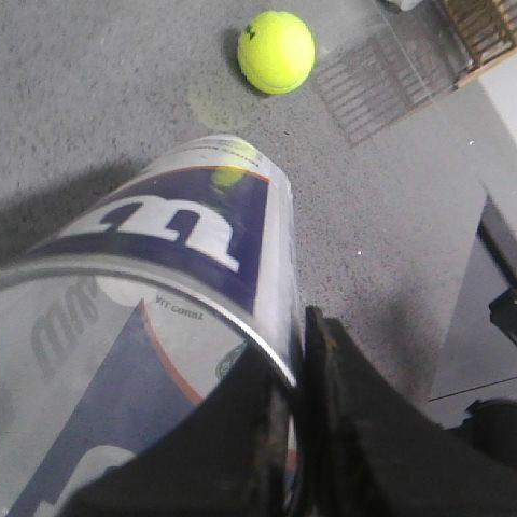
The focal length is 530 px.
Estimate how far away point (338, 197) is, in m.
0.510
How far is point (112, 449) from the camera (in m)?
0.143
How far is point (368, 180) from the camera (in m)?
0.584
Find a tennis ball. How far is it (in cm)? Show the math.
Position in the image: (276, 53)
Endpoints: (238, 52), (313, 52)
Size in pixels = 313 - 238 = 75 px
Physical size: about 6.3 cm
Depth = focal length * physical size / size in pixels = 530 * 6.3 / 75 = 44.5 cm
